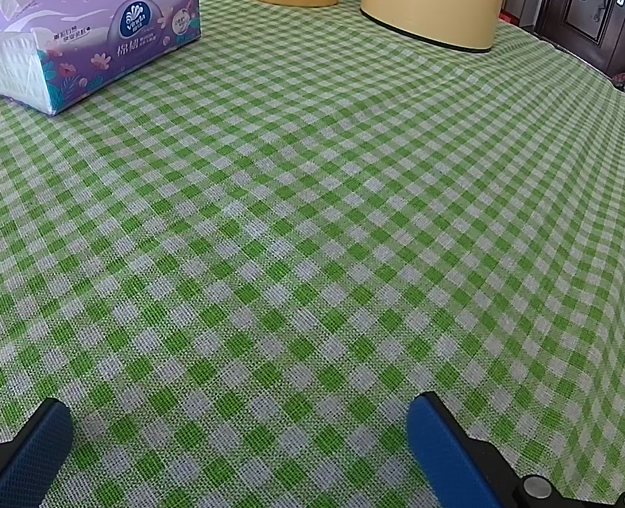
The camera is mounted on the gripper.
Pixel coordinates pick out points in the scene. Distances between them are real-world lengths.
<question>Quick check: how far is the point at column 17, row 219 from the point at column 482, row 267?</question>
<answer>0.189 m</answer>
<question>The point at column 493, row 431 vs the point at column 569, row 303, which is nearer the lens?</question>
<answer>The point at column 493, row 431</answer>
<question>Could you estimate how far the point at column 482, row 267 is from the camera?</question>
<answer>0.156 m</answer>
<question>please estimate depth for the point at column 102, row 336</question>
<answer>0.114 m</answer>
<question>Which is closer: the point at column 69, row 331, the point at column 17, row 219?</question>
<answer>The point at column 69, row 331</answer>
